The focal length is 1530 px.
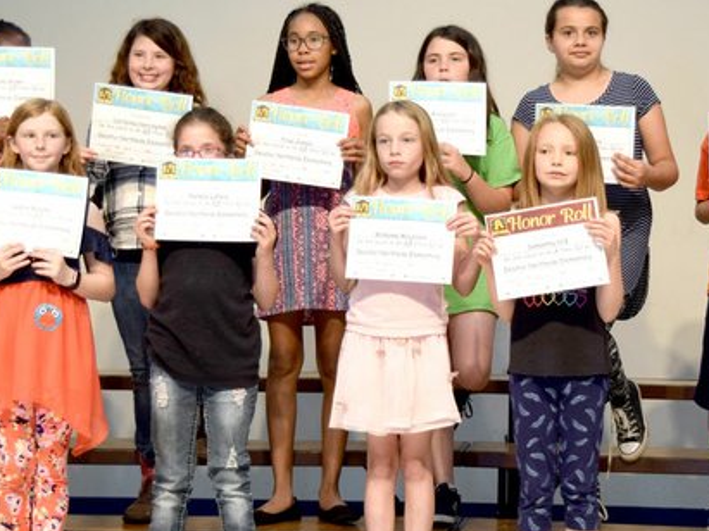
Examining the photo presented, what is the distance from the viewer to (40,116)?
4.59m

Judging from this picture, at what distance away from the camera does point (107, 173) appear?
5.00 m

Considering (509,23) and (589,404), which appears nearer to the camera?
(589,404)

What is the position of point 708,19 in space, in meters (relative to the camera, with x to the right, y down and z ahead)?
(1.52, -1.06, 6.56)

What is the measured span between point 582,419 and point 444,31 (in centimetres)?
140

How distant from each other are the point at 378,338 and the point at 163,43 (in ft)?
4.16

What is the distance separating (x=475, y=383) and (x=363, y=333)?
0.55 m

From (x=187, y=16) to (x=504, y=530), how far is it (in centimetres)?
294

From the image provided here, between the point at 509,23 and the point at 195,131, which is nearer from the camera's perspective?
the point at 195,131

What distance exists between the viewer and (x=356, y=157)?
15.6 feet

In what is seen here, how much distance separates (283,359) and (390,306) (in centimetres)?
55

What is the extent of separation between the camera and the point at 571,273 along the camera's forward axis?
424 cm

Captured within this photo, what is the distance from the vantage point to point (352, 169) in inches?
195

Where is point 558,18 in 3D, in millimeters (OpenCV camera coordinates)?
(655, -796, 4916)

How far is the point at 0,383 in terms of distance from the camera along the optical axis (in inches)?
179

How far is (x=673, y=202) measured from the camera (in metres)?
6.63

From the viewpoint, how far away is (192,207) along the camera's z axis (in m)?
4.48

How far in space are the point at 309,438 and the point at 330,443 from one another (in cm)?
188

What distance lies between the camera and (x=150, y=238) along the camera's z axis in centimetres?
453

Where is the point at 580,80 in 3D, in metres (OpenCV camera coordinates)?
(0.73, -0.60, 4.95)
